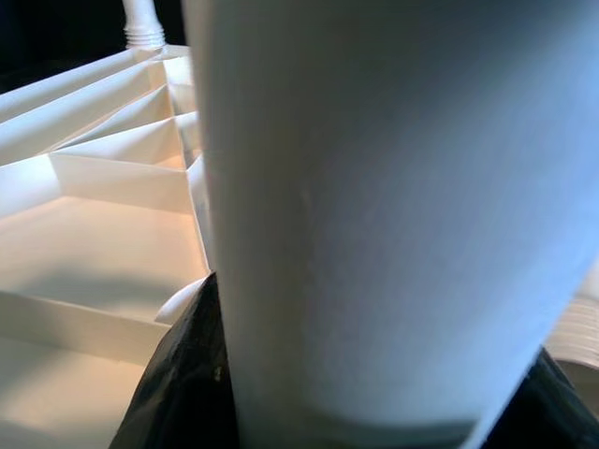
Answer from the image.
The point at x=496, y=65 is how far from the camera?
4.2 cm
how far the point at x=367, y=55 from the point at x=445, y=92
1.0 cm
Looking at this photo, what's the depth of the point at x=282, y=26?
4.2 cm
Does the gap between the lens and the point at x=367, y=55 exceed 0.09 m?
No
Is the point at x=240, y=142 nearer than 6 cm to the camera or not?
Yes
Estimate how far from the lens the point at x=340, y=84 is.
4.4 cm
